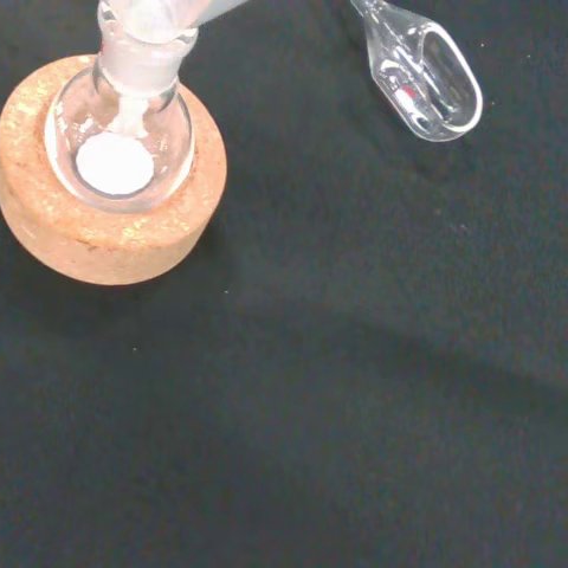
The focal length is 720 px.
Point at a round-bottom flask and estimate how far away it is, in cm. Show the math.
Position in the image: (120, 141)
Edges: (61, 90), (193, 134)
Size in pixels = sqrt((193 - 61)^2 + (134 - 90)^2) = 139 px
Actual size ≈ 4.5 cm
Depth = focal length * actual size / size in pixels = 720 * 4.5 / 139 = 23.3 cm
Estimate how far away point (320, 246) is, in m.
0.290
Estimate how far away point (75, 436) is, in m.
0.233
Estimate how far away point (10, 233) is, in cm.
25.5
